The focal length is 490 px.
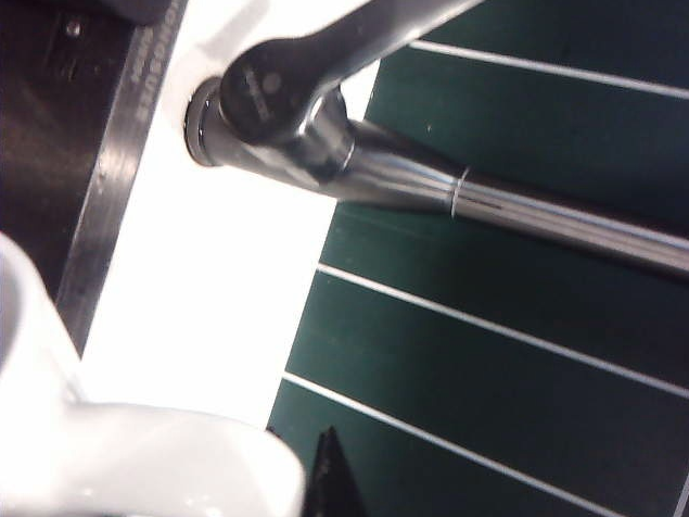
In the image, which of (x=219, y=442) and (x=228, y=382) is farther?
(x=228, y=382)

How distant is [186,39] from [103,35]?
0.040 m

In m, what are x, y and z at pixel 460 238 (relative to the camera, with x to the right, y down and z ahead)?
(0.072, -0.013, 0.307)

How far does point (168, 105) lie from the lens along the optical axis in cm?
23.9

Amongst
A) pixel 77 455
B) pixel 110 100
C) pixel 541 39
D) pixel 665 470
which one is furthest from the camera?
pixel 541 39

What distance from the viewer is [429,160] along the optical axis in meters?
0.227

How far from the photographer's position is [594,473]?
10.89 inches

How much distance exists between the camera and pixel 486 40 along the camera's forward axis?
304 millimetres

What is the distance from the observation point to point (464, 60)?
307mm

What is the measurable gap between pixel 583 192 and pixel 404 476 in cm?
20.2

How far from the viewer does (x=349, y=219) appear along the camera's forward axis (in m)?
0.331

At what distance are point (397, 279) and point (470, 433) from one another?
103 millimetres

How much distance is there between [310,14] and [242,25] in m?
0.068

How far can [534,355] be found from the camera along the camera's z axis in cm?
29.0

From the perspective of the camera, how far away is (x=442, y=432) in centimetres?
30.3

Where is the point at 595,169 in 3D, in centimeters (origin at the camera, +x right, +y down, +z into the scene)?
(14.3, -5.1, 28.1)

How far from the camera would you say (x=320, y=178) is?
0.774 feet

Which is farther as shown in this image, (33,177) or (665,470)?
(665,470)

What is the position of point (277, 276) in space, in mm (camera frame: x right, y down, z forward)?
(-45, 12, 328)

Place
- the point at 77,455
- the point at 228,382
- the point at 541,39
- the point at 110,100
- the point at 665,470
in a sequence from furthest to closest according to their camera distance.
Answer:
the point at 228,382 > the point at 541,39 > the point at 665,470 > the point at 110,100 > the point at 77,455

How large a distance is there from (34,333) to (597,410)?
286 mm

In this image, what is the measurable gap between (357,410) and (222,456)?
256 mm

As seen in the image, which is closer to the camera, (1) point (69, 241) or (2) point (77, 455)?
(2) point (77, 455)
